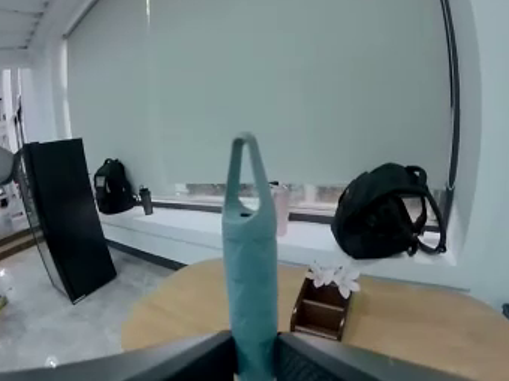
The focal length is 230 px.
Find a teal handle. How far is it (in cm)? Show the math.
Location: (247, 232)
Endpoints: (225, 270), (276, 268)
Size in the image = √((276 − 225)² + (270 − 268)²) = 51 px
Actual size ≈ 2.1 cm
Distance = focal length × actual size / size in the image = 230 × 2.1 / 51 = 9.5 cm
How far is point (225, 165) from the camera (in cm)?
132.3
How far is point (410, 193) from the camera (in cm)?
70.5
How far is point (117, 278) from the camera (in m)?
1.598
